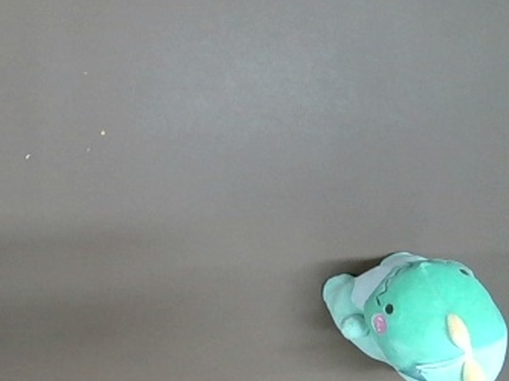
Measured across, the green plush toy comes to 99 millimetres.
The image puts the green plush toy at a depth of 458 millimetres.
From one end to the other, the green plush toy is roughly 143 millimetres.
